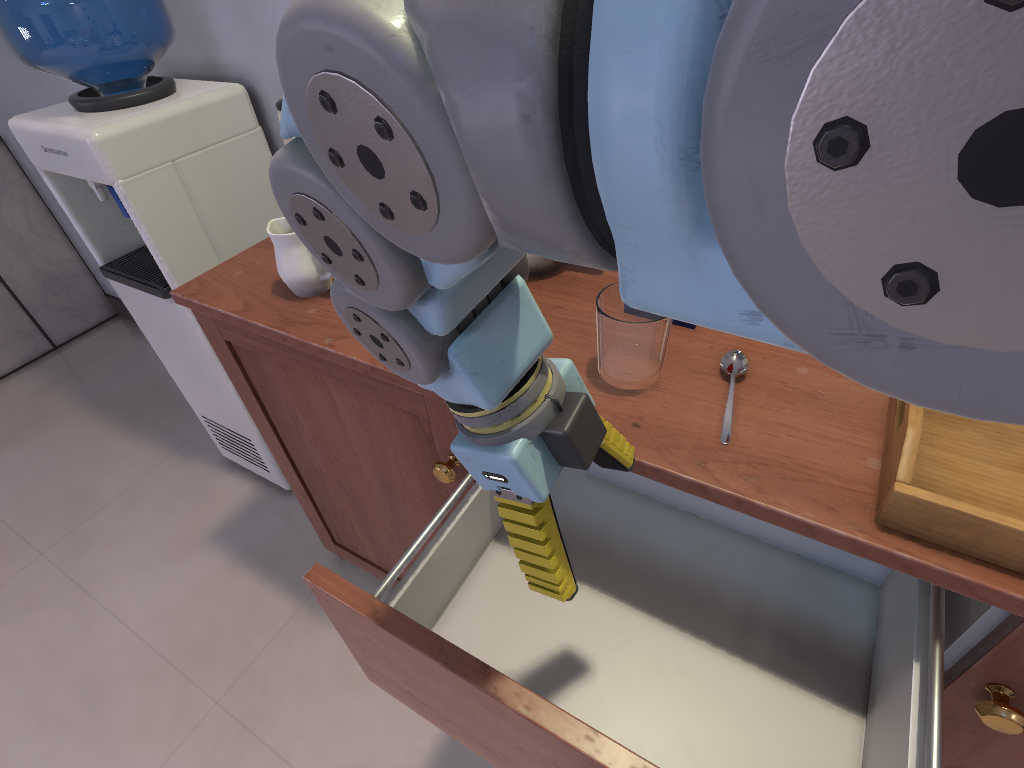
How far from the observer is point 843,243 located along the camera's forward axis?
7.3 cm

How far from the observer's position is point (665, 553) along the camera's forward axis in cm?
68.8

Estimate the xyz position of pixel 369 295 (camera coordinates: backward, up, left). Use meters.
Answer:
(-0.222, 0.036, 0.058)

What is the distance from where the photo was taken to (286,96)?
148 millimetres

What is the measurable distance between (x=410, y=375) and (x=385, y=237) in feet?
0.36

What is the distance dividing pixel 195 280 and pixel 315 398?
0.27m

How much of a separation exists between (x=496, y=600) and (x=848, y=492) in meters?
0.40

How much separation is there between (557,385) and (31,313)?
260.6 centimetres

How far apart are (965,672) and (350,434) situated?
781 mm

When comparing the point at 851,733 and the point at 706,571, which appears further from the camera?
the point at 706,571

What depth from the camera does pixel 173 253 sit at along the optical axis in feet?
3.50

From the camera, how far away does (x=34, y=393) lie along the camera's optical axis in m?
2.00

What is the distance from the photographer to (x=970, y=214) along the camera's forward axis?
0.06 metres

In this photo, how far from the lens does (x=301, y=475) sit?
1106 millimetres

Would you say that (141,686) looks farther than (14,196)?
No

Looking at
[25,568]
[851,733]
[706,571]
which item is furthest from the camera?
[25,568]

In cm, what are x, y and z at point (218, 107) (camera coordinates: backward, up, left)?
(-106.2, 54.0, 57.3)

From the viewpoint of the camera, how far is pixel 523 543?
0.35m

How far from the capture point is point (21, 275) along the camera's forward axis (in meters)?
2.04

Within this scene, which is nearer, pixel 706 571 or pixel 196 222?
pixel 706 571

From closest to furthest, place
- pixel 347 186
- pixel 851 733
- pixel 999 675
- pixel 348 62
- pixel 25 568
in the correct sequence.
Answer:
pixel 348 62, pixel 347 186, pixel 999 675, pixel 851 733, pixel 25 568

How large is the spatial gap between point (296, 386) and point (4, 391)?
1936 mm

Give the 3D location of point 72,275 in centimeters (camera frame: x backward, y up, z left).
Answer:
(-217.7, 43.4, 175.8)
